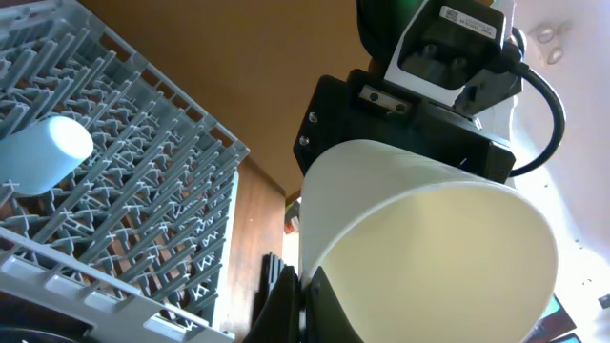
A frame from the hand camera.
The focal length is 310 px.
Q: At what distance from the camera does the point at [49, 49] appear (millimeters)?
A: 528 mm
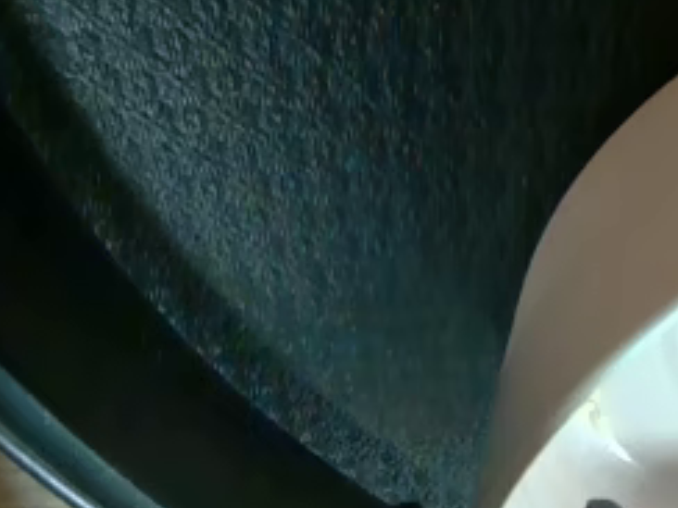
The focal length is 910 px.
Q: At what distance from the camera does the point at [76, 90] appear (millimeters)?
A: 107 mm
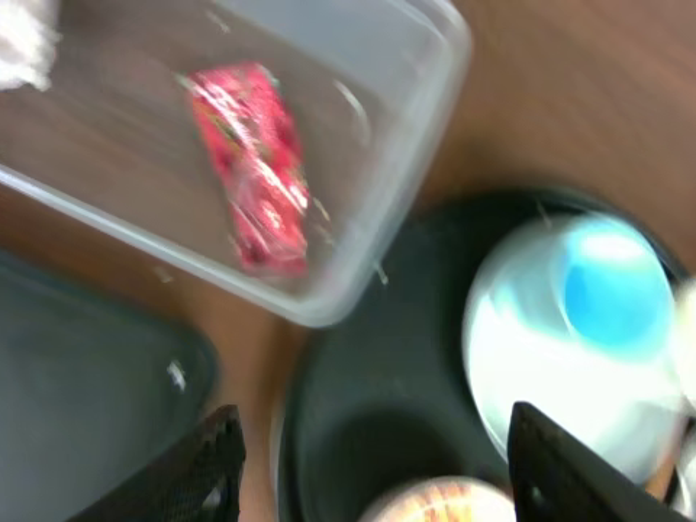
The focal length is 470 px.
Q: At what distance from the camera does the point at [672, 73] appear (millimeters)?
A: 419 mm
